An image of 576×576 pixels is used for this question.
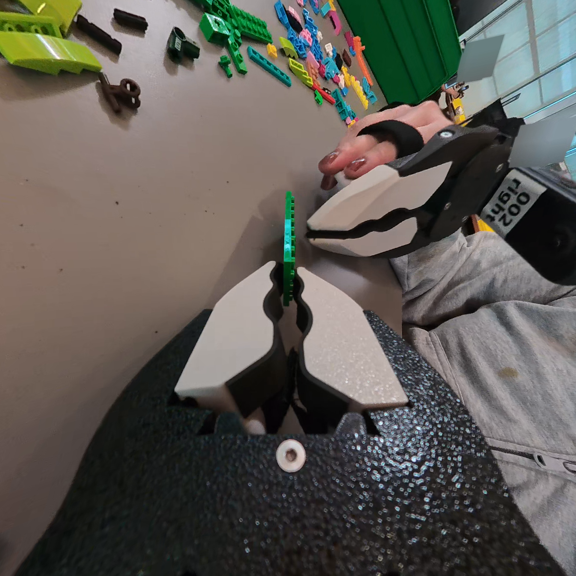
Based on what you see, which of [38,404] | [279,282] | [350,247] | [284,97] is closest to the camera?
[38,404]

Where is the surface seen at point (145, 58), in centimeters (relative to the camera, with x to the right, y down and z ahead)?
(-7.2, -11.6, 12.2)

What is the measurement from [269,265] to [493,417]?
240 mm

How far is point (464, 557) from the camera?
1.50 inches

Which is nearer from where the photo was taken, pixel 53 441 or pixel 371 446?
pixel 371 446

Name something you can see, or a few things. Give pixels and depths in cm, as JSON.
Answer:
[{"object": "green bin", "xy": [399, 46], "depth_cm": 42.2}, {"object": "grey sleeve", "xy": [467, 343], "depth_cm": 26.7}, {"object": "flat green studded plate", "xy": [289, 218], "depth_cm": 12.7}, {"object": "grey table", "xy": [156, 218], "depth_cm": 10.8}]

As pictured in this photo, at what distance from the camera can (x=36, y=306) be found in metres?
0.075

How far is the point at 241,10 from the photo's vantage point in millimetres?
178

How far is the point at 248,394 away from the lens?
6.8 centimetres

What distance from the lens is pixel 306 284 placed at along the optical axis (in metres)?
0.110

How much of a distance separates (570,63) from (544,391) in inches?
295.71

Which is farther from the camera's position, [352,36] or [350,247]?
[352,36]

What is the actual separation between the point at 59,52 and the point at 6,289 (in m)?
0.088

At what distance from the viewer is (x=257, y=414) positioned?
0.123 metres

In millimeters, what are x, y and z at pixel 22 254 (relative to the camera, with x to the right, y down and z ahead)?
(-83, -10, 76)

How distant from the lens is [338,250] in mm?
162

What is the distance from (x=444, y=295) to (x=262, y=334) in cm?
34.8

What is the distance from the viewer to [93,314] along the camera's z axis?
8.5 centimetres
